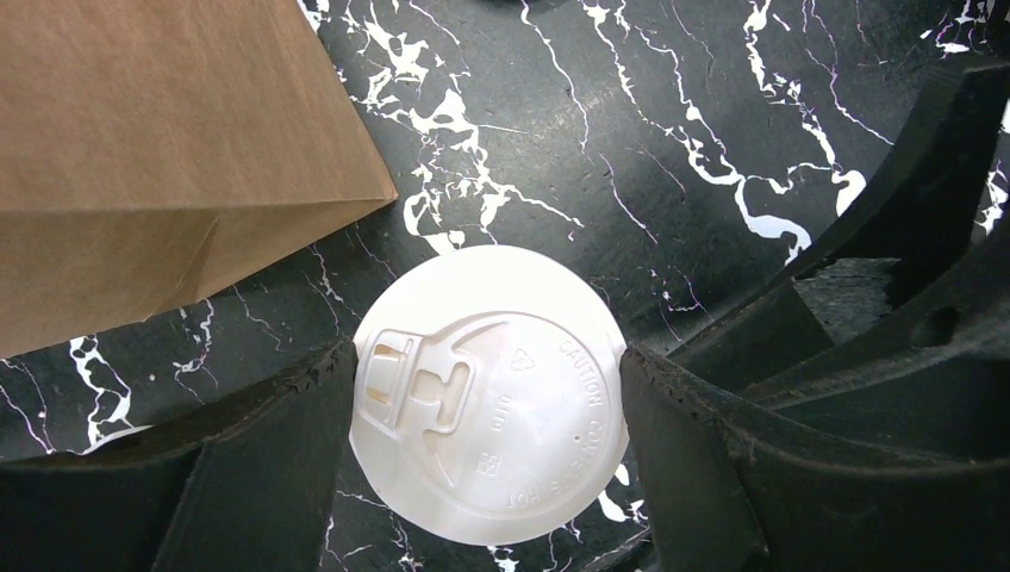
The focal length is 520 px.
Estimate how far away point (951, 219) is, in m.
0.133
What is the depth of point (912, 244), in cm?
13.8
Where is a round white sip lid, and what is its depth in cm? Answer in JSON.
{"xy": [488, 429], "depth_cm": 14.3}
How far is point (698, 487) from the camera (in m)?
0.092
